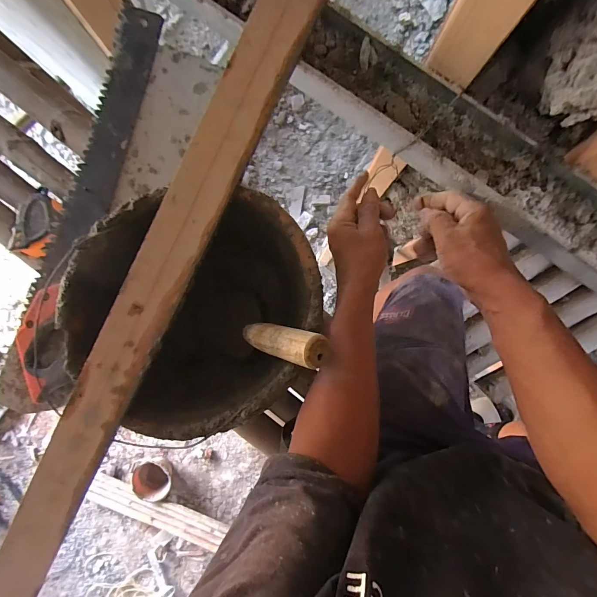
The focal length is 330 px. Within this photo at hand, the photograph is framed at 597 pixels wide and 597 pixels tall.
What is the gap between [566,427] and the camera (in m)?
0.260

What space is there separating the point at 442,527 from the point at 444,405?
0.200 m

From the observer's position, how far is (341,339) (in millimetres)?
343

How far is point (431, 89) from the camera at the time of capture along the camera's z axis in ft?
1.267

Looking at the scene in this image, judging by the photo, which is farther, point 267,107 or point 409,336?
point 409,336

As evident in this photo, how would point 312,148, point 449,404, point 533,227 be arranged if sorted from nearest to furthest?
point 533,227 < point 449,404 < point 312,148

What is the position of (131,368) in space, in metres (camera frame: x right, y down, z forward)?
(-0.175, 0.074, 0.334)

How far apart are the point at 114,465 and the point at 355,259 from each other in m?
2.527

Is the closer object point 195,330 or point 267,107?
point 267,107

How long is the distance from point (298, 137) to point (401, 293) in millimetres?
2012

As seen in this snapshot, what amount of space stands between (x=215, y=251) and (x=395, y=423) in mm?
350

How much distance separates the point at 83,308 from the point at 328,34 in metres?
0.398

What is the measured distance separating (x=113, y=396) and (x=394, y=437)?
344 millimetres

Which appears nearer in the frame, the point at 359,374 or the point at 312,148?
the point at 359,374

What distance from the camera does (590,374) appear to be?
0.264 meters

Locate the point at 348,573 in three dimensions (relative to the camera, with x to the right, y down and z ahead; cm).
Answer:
(3.0, 16.8, 19.1)

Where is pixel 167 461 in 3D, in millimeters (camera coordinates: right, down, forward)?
(-905, 1124, 2156)

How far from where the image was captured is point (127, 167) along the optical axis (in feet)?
1.570

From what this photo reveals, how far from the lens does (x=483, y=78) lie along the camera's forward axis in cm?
38.8

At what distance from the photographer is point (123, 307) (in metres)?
0.338

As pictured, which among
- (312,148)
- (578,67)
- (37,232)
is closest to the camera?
(578,67)

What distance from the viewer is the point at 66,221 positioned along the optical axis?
1.481 ft

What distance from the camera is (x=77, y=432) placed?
335 mm
